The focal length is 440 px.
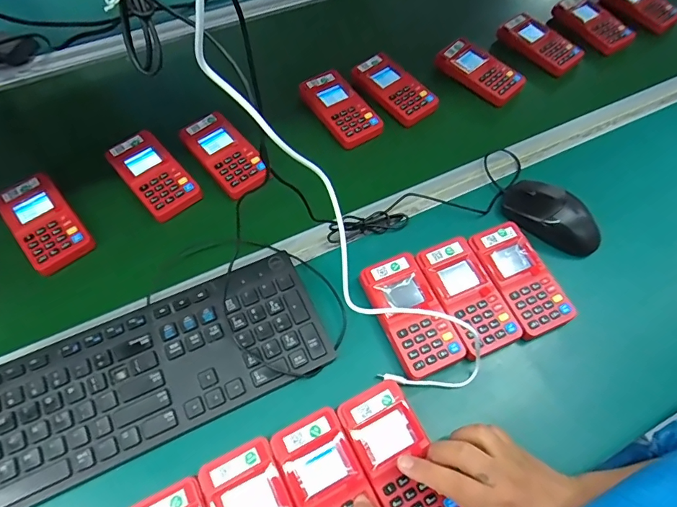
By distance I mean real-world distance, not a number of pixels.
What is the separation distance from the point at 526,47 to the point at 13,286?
743 mm

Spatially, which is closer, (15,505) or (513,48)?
(15,505)

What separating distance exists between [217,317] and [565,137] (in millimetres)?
488

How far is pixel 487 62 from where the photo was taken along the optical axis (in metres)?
0.619

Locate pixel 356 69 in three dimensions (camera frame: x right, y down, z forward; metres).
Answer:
(0.025, -0.258, 0.610)

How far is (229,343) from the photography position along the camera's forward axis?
412 millimetres

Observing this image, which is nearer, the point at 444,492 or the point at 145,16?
the point at 145,16

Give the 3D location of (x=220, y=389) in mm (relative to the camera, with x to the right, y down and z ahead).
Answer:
(-107, 123, 393)

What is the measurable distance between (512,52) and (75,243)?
2.141 feet

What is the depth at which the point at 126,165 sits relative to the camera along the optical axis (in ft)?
1.705

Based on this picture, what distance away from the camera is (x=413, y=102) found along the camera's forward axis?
58.2 cm

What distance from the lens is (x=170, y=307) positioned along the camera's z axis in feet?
1.387

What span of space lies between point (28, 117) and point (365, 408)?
761mm

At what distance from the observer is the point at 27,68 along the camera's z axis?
61.2 cm

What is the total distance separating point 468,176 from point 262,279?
0.274 meters

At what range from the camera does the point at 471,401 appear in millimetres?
410

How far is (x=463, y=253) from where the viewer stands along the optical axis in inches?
17.89

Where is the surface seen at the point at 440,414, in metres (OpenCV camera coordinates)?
(0.095, 0.150, 0.405)

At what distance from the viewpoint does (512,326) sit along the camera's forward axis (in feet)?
1.390

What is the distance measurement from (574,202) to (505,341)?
179mm

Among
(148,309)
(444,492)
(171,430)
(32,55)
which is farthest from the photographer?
(32,55)

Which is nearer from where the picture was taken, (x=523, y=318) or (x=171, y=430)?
(x=171, y=430)

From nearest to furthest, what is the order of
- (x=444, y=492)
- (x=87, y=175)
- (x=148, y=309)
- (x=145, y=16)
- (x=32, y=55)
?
1. (x=145, y=16)
2. (x=444, y=492)
3. (x=148, y=309)
4. (x=32, y=55)
5. (x=87, y=175)
